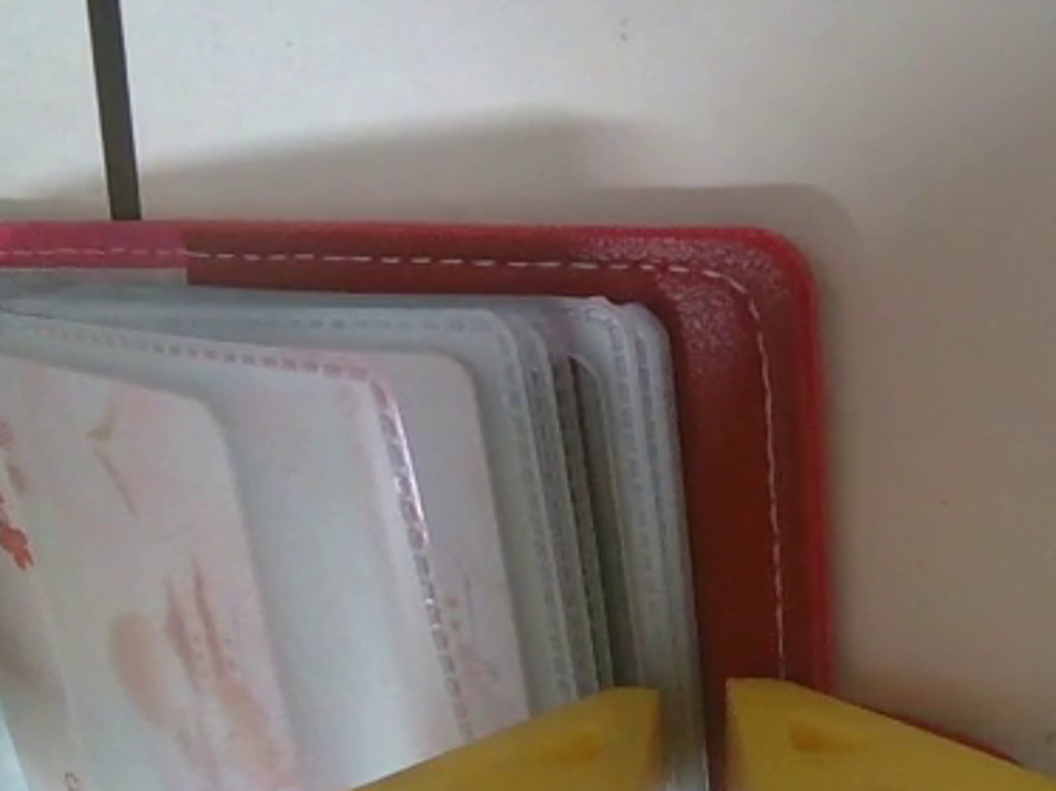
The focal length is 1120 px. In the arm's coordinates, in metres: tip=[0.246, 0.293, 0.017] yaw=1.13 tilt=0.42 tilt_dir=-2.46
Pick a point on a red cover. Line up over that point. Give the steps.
Red cover: at (729, 292)
Where the gripper would land: (692, 743)
Offset right in the image ≈ 0.003 m
Offset up in the image ≈ 0.038 m
Image right, in the arm's axes = (cos(yaw), sin(yaw)) = (cos(1.13), sin(1.13)) = (0.427, 0.904)
Image up, in the arm's axes = (-sin(yaw), cos(yaw)) = (-0.904, 0.427)
Move = offset right × image right + offset up × image up = 0.003 × (0.427, 0.904) + 0.038 × (-0.904, 0.427) = (-0.033, 0.019) m
New position = tip + move = (0.246, 0.293) + (-0.033, 0.019) = (0.213, 0.312) m
Length of the move = √((-0.033)² + 0.019²) = 0.038 m
Lined up before the move (within 0.02 m)? 0.038 ≥ 0.02, so no
